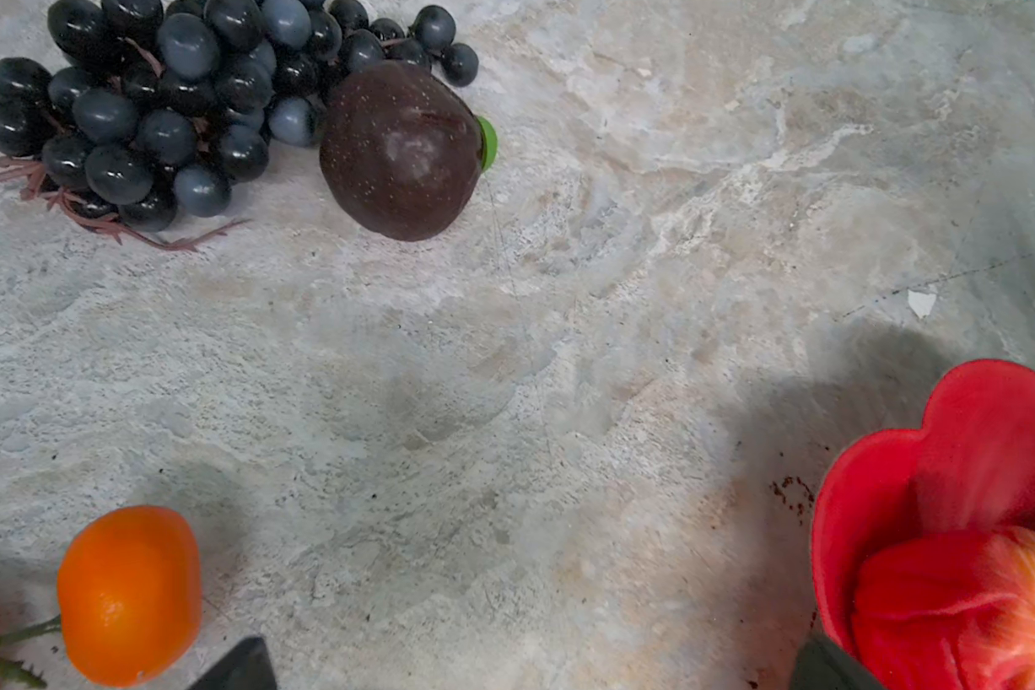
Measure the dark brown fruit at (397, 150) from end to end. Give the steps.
True span ≈ 5.8 cm
Opposite edges: (341, 208), (453, 94)
Apparent span = √((453 - 341)² + (208 - 94)²) = 160 px
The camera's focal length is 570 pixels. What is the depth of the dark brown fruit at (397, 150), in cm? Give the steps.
Depth = focal length × true span / apparent span = 570 × 5.8 / 160 = 20.7 cm
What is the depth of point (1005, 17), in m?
0.44
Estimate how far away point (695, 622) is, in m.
0.21
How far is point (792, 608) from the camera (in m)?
0.23
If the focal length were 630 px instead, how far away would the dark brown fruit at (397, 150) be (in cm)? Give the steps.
Depth = focal length × true span / apparent span = 630 × 5.8 / 160 = 22.8 cm
